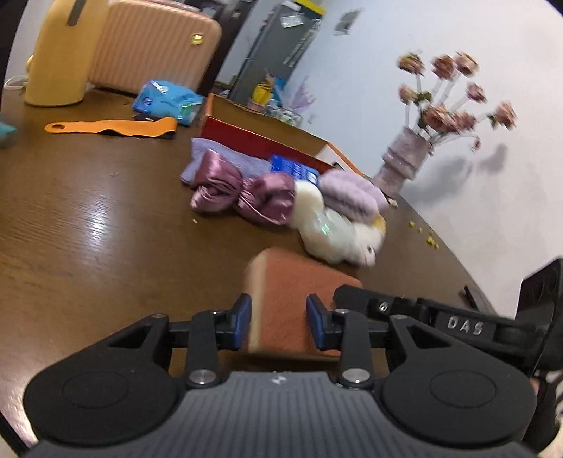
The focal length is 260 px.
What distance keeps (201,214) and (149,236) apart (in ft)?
0.25

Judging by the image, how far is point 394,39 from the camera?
120.2 centimetres

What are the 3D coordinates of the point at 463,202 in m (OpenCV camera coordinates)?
(0.642, -0.115, 0.756)

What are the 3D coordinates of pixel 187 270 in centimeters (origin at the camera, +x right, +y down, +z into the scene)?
(-7.9, 2.9, 21.3)

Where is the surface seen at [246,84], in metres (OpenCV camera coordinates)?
(-0.399, -1.770, 2.714)

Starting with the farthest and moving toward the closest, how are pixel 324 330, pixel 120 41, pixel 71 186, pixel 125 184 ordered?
pixel 120 41 → pixel 125 184 → pixel 71 186 → pixel 324 330

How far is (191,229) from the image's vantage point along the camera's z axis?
255mm

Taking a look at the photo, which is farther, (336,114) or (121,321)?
(336,114)

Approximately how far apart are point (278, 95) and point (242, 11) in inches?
103.67

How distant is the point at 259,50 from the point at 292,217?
9.873ft

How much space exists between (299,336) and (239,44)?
487.0cm

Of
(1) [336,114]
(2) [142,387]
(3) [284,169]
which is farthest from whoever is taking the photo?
(1) [336,114]

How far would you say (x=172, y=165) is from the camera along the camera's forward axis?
33.3 cm

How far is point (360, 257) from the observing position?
0.33 metres

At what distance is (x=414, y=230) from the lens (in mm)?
675

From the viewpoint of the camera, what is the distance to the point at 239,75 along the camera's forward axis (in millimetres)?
2695

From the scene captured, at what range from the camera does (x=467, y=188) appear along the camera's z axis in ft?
2.45

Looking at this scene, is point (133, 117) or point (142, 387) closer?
point (142, 387)

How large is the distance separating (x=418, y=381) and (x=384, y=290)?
1.026 ft

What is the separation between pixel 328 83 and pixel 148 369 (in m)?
2.26

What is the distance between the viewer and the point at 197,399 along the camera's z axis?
0.05 m

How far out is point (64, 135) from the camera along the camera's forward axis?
26.0cm

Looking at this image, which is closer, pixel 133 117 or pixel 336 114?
pixel 133 117
